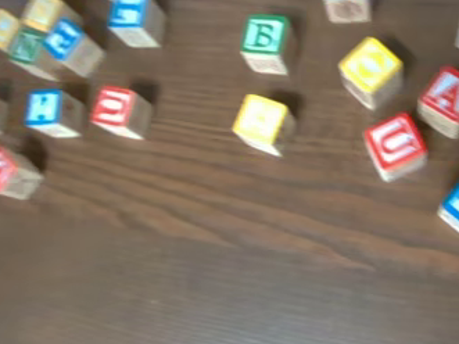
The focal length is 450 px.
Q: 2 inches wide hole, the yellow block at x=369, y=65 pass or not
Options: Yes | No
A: Yes
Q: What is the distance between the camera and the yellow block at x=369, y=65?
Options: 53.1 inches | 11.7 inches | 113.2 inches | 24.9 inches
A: 11.7 inches
